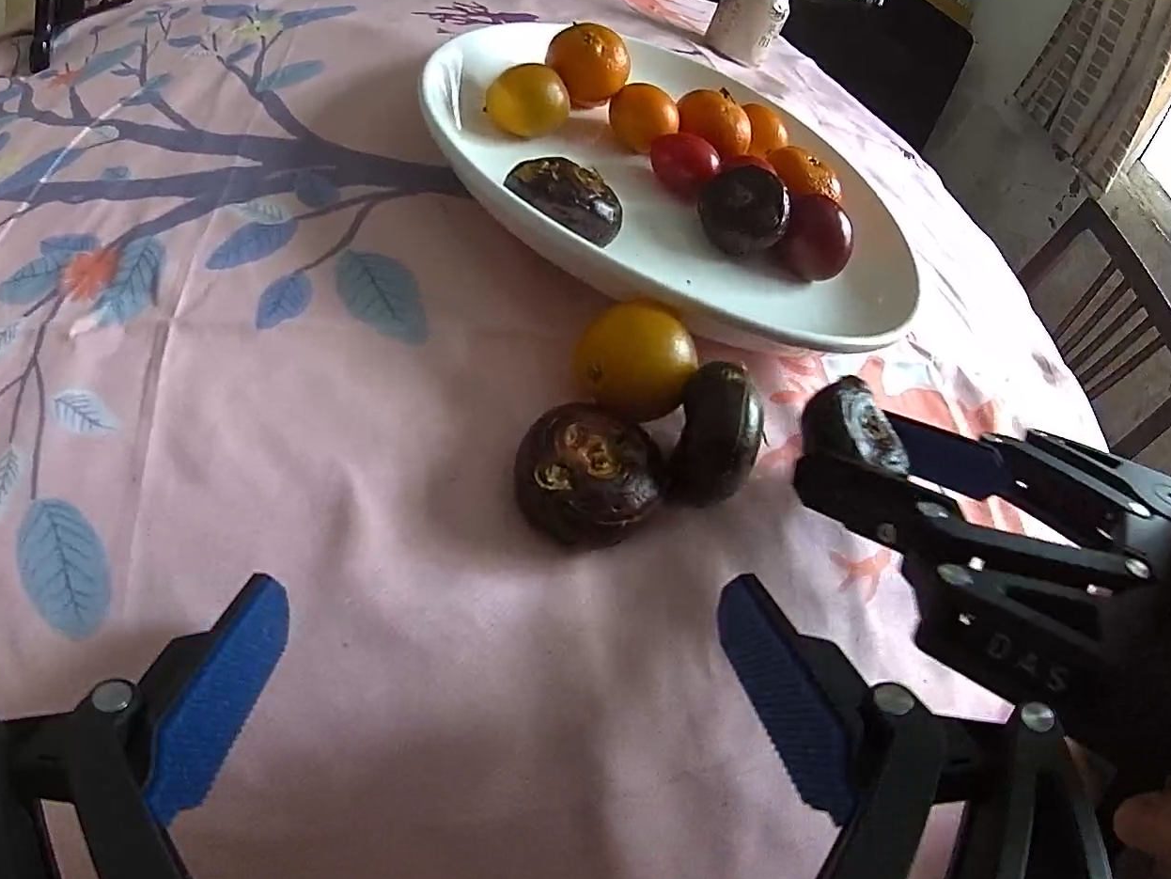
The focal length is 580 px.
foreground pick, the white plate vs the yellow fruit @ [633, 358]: the yellow fruit
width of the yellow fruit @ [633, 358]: 3.2 centimeters
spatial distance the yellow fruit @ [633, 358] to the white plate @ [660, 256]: 8.4 centimeters
